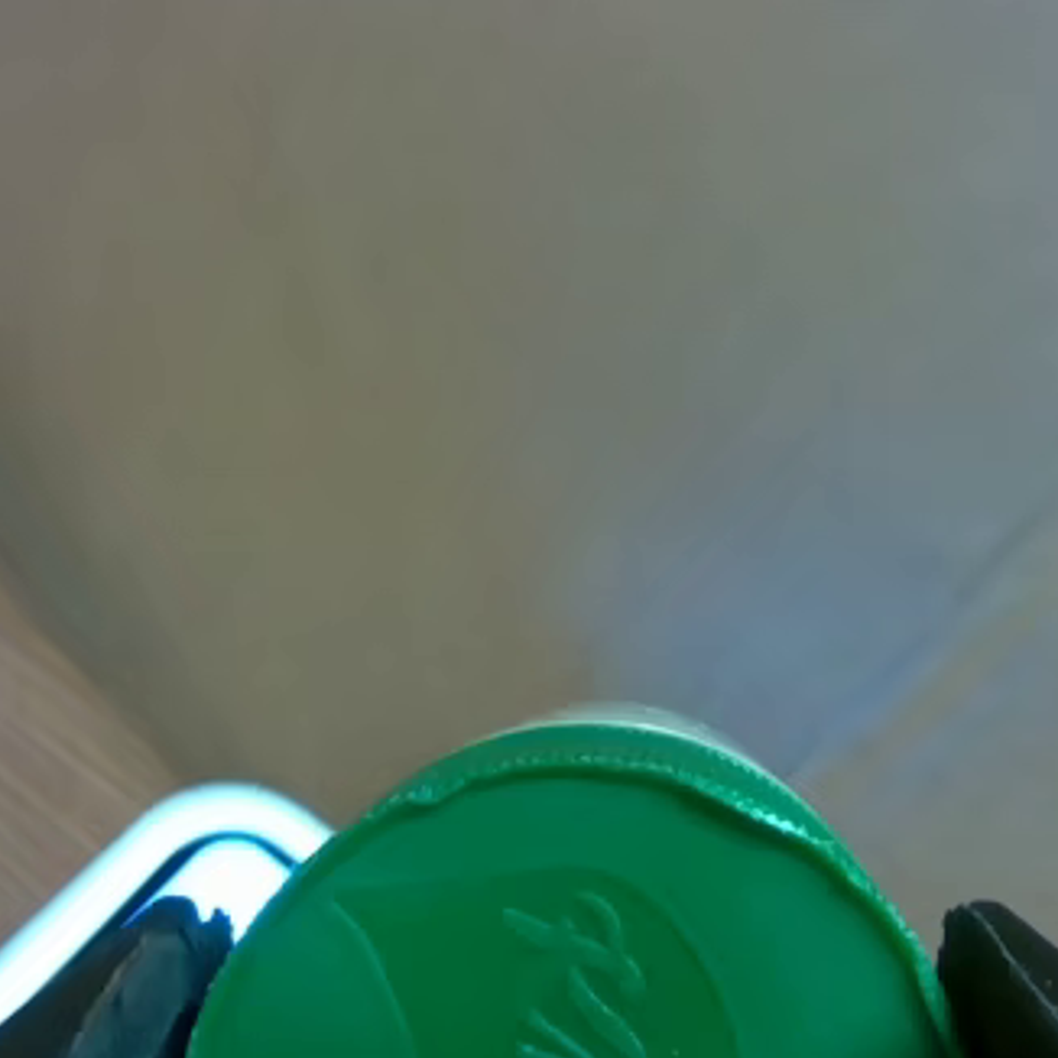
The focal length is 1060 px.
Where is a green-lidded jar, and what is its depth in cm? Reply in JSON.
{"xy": [589, 965], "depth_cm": 7.6}
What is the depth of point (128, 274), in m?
0.315
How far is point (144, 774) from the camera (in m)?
0.318
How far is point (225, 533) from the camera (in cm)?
31.8
